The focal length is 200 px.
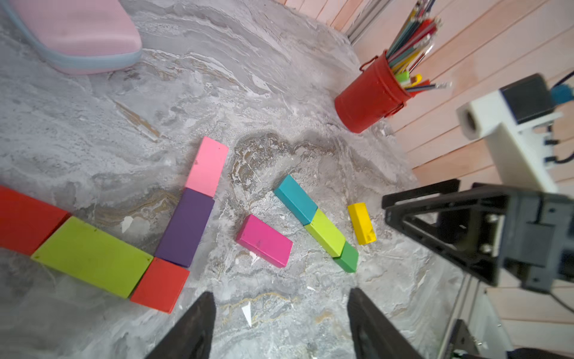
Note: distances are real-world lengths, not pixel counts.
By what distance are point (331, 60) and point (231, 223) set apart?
459 mm

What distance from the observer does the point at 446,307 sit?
1.338 feet

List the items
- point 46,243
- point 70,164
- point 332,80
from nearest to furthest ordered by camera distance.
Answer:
point 46,243
point 70,164
point 332,80

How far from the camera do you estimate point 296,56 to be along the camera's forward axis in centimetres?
40.4

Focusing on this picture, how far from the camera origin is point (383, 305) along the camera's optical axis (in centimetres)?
30.6

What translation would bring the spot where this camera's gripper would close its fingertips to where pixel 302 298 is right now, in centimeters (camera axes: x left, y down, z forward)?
(-2.4, 7.4, 13.7)

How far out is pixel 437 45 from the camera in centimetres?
52.9

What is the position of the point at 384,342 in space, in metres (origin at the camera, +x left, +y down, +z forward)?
(-0.033, 0.047, 0.063)

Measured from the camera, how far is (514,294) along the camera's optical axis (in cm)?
50.5

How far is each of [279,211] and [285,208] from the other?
0.036 ft

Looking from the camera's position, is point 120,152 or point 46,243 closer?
point 46,243

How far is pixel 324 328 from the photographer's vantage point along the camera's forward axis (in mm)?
235

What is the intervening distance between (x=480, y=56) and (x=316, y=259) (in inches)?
24.15

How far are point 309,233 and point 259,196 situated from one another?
0.277 feet

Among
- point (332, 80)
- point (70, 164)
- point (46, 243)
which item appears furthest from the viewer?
point (332, 80)

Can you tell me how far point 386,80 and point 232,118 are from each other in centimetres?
27.4

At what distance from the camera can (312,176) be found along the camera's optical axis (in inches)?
12.23

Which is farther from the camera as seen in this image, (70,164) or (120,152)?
(120,152)

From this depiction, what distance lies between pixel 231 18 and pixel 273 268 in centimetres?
36.5

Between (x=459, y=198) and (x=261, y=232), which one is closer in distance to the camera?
(x=459, y=198)

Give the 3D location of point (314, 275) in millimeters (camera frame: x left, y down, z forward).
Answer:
(-41, 108, 252)

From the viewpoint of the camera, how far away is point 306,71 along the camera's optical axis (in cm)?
40.8

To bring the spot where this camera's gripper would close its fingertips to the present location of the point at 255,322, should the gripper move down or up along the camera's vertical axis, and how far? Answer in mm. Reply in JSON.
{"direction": "down", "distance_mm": 75}

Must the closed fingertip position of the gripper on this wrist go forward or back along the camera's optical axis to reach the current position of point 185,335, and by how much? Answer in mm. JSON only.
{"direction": "back", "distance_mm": 27}

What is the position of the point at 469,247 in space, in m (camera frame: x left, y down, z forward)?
(-0.149, 0.048, 0.159)

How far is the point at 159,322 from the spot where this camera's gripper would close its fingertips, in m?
0.12

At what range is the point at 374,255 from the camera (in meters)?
0.33
